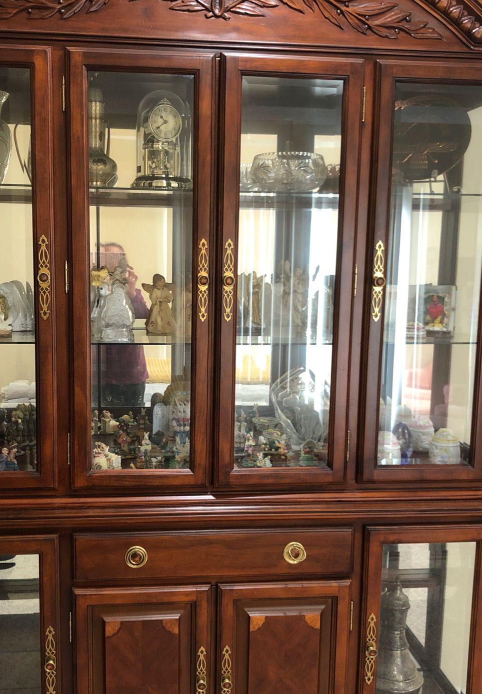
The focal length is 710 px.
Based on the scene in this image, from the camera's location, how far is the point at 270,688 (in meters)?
1.88

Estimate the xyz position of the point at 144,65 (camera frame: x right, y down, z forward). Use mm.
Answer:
(-231, -673, 1727)

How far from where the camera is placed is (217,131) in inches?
69.7

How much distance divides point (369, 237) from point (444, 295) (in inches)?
11.1

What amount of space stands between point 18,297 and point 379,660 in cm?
139

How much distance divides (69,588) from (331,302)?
1011 mm

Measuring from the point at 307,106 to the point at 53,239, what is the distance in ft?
2.37

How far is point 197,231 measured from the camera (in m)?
1.79

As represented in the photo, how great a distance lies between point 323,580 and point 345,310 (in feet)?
2.37

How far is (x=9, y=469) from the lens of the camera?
179cm

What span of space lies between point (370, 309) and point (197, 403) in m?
0.51

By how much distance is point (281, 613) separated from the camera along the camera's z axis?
73.5 inches

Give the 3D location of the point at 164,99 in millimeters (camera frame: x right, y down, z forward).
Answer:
(-191, -615, 1798)

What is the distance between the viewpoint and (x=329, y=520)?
1874mm

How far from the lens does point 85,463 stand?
1784mm

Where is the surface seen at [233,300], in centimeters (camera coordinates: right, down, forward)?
(-2, -12, 181)

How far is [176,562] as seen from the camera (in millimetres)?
1817

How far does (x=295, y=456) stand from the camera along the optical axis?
1.90 meters
